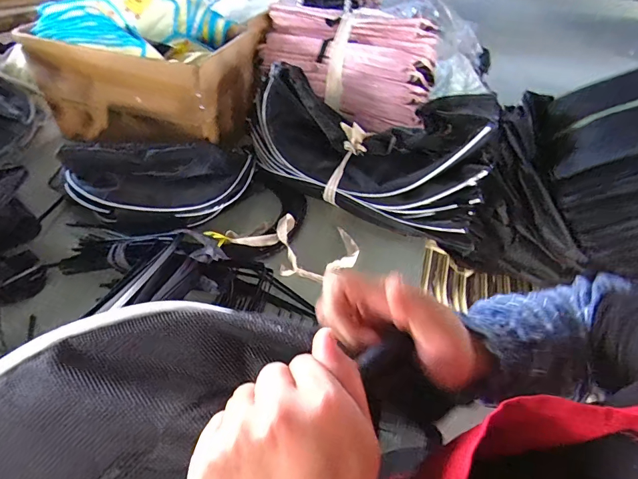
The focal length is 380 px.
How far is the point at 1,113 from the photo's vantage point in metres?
0.77

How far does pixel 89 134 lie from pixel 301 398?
1.28m

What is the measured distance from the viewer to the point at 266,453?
0.573ft

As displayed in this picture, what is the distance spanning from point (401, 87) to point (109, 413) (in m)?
1.11

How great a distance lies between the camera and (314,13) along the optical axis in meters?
1.25

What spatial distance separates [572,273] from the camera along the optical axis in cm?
111.1

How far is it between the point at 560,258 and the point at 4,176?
4.614 ft

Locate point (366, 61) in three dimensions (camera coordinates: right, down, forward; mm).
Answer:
(141, -526, 1140)

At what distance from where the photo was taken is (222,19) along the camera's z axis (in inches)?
46.35

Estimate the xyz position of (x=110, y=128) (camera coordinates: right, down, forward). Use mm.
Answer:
(-620, -329, 1144)

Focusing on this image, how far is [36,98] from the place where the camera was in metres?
1.18

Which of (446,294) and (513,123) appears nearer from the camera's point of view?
(513,123)

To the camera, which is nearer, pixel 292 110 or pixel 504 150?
pixel 292 110

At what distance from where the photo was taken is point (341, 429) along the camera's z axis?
0.19m

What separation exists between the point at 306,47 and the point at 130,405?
3.992 ft

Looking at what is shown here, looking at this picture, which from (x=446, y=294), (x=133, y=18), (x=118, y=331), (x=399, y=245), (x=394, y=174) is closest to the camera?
(x=118, y=331)

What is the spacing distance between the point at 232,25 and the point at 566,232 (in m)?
1.14

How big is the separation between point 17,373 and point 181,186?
687mm

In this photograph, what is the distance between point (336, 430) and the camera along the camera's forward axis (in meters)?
0.18

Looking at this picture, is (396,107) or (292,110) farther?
(396,107)

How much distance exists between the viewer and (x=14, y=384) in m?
0.25

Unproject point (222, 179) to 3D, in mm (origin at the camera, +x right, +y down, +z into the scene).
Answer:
(-235, -145, 933)

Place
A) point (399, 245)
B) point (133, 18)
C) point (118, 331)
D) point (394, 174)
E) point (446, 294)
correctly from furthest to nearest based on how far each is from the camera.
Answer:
point (446, 294), point (133, 18), point (399, 245), point (394, 174), point (118, 331)
